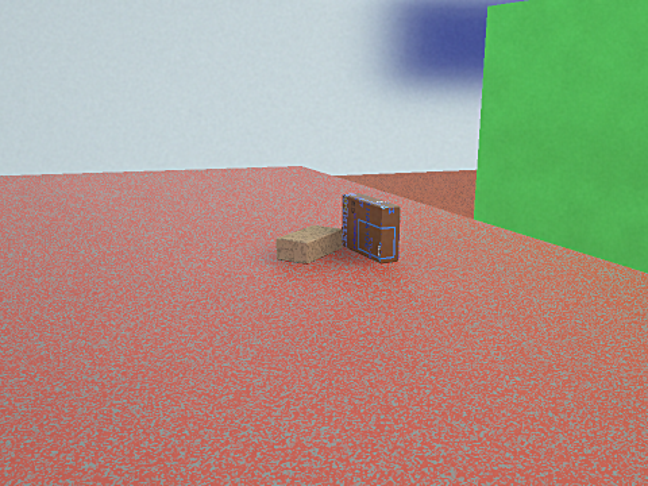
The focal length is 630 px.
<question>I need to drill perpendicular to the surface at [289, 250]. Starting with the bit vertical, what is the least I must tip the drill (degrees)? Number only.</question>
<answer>90</answer>
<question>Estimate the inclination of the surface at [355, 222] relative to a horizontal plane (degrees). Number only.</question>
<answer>90</answer>
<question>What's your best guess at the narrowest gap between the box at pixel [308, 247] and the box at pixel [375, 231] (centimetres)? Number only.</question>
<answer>0.5</answer>
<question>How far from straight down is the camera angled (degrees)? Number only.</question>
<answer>76</answer>
